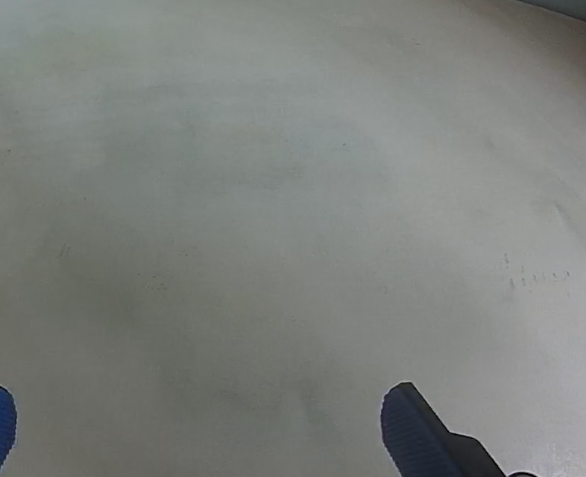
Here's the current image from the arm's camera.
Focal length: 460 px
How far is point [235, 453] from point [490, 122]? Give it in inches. 11.0
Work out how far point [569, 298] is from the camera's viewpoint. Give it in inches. 9.3
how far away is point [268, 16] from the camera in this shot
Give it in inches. 13.5
